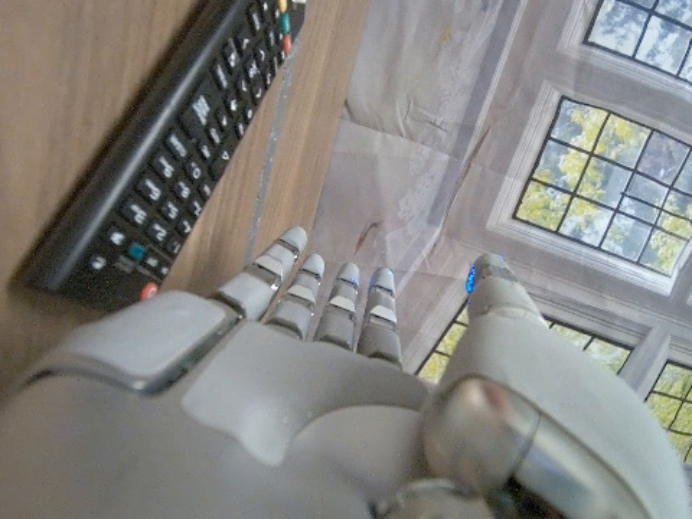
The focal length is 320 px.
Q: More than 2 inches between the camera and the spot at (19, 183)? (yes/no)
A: Yes
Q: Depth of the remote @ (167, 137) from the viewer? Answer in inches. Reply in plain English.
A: The estimated depth of the remote @ (167, 137) from the camera is 4.2 inches.
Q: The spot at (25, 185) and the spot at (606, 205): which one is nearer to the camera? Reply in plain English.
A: Of the spot at (25, 185) and the spot at (606, 205), nearest the camera position is the spot at (25, 185).
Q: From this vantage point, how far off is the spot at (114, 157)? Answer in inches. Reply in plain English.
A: Seen from the camera, the spot at (114, 157) lies at a depth of 3.8 inches.
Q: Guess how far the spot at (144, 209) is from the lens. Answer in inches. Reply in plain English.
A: Looking through the camera, the spot at (144, 209) is about 4.2 inches away.
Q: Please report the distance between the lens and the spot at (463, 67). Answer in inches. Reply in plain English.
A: In camera coordinates, the spot at (463, 67) has a depth of 18.0 inches.
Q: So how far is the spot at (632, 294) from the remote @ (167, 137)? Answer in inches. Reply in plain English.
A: The distance from the spot at (632, 294) to the remote @ (167, 137) is 24.9 inches.
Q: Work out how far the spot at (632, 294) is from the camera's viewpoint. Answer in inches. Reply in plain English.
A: The depth of the spot at (632, 294) is 19.0 inches.
